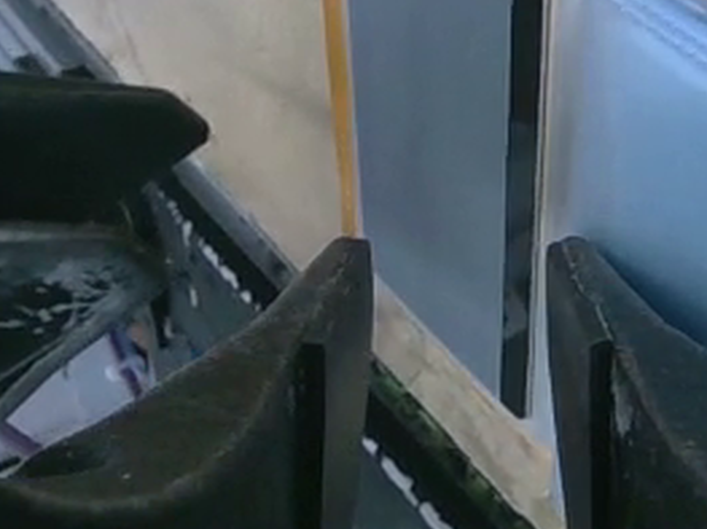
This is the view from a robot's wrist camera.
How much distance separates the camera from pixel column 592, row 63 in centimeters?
12.3 centimeters
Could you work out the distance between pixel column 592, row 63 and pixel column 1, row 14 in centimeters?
54.8 centimeters
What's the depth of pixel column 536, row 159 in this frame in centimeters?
14.7 centimeters
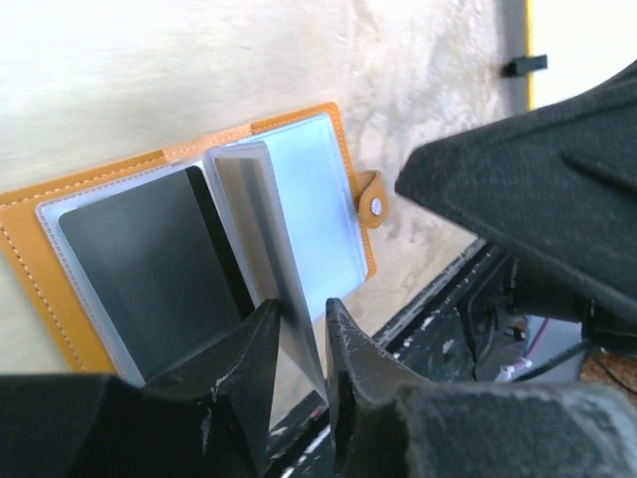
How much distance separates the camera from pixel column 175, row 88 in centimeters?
15.1 centimeters
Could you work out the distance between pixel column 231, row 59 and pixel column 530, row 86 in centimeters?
30.4 centimeters
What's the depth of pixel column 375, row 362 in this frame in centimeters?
8.4 centimeters
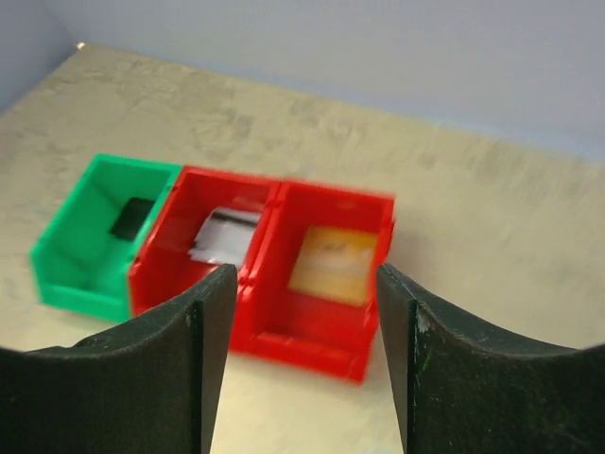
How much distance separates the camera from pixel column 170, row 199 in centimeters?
40.0 centimeters
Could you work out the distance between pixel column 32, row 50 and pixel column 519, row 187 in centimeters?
85.2 centimeters
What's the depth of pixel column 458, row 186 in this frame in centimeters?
46.6 centimeters
